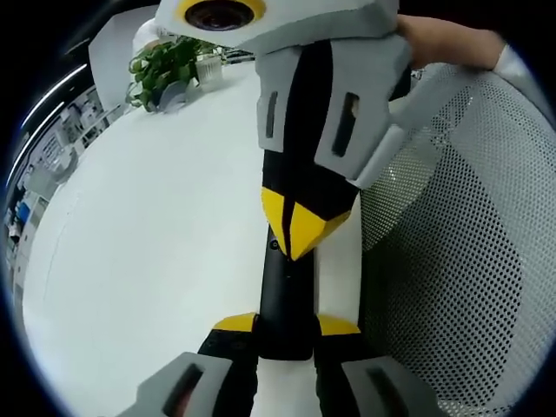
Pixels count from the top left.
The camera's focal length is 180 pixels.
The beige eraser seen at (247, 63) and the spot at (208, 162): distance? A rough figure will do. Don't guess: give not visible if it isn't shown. not visible
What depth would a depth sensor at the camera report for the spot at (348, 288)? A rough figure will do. The depth is 14 cm.
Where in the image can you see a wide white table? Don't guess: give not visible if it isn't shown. (148, 244)
